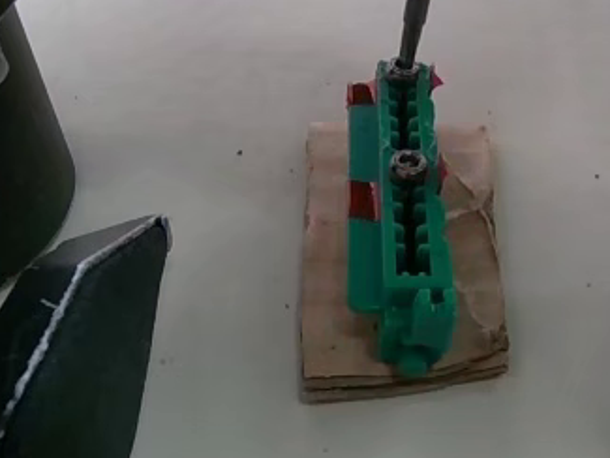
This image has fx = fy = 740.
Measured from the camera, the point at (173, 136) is 13.0 centimeters away.
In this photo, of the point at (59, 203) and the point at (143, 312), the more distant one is the point at (59, 203).
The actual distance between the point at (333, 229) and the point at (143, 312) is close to 3.0 centimeters.
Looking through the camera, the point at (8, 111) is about 10.0 centimeters away.
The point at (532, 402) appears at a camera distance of 9.4 centimeters.
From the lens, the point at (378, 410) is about 9.4 centimeters away.
